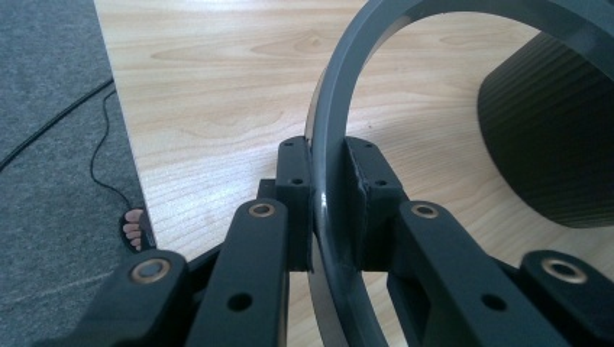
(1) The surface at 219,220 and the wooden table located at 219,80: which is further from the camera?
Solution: the wooden table located at 219,80
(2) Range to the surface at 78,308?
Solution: about 66.4 cm
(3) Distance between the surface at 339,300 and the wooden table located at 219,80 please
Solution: about 20.2 cm
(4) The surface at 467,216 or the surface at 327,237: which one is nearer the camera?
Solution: the surface at 327,237
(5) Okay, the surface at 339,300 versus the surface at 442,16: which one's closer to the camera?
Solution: the surface at 339,300
